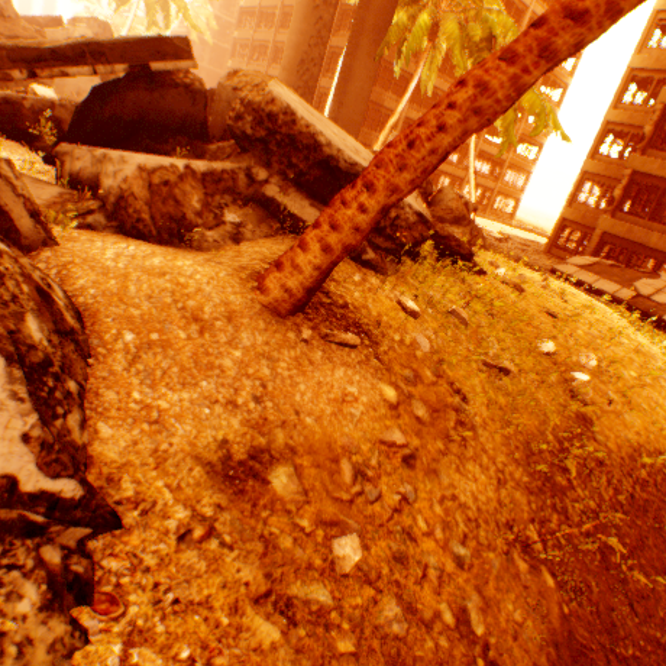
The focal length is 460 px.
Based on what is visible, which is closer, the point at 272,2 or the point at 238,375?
the point at 238,375

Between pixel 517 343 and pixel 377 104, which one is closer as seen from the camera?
pixel 517 343

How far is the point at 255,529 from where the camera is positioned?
3.00 metres

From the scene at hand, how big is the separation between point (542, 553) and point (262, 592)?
3038mm

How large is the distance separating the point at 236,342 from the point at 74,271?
1.31 m

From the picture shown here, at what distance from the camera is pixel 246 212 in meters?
5.82

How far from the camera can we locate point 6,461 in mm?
2222

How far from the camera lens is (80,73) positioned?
17.0 feet

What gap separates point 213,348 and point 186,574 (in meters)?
1.67

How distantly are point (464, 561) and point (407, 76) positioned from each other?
125 ft

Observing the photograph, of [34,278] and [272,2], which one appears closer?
[34,278]

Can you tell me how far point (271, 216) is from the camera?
19.9 ft

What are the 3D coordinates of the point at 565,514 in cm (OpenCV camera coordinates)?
(280, 217, 545)

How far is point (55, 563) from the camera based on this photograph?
2175 mm

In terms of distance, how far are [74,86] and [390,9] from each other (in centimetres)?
1354

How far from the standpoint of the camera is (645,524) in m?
6.33

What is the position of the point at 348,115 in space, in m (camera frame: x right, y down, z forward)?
(0.76, -10.26, 21.29)

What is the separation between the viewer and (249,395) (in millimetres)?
3644

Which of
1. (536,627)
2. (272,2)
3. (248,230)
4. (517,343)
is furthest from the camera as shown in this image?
(272,2)

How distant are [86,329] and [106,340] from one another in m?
0.16

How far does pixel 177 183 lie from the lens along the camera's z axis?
5.03 metres

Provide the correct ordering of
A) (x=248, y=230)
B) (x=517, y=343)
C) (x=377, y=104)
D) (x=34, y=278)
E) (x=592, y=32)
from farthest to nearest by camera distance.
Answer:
(x=377, y=104), (x=517, y=343), (x=248, y=230), (x=34, y=278), (x=592, y=32)

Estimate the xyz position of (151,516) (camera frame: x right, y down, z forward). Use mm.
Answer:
(-987, 1001, 2701)
